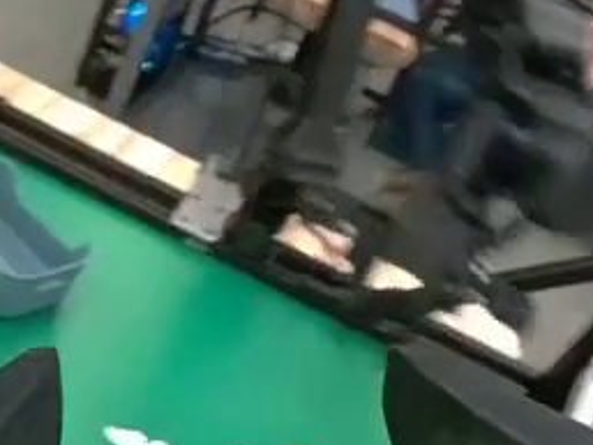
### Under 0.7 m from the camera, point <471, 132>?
yes

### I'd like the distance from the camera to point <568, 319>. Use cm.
approximately 307 cm

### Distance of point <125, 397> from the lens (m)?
approximately 0.60 m

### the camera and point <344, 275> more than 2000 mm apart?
no

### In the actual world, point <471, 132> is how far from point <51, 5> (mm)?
approximately 3242 mm

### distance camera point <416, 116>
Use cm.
approximately 271 cm

